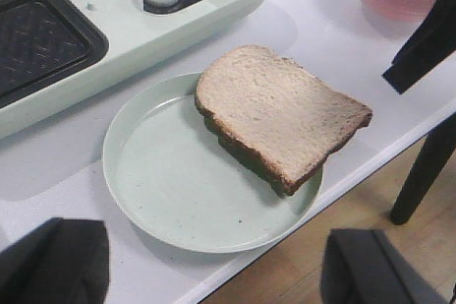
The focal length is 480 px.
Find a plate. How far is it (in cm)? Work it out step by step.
Location: (174, 180)
Edges: (119, 111), (279, 238)
Apparent size = √((279 − 119)² + (238 − 111)²) = 204 px
True size ≈ 17.4 cm
Distance = focal length × true size ÷ apparent size = 480 × 17.4 ÷ 204 = 40.9 cm
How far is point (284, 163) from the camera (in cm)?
38.8
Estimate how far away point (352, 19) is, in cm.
55.9
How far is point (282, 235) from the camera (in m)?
0.366
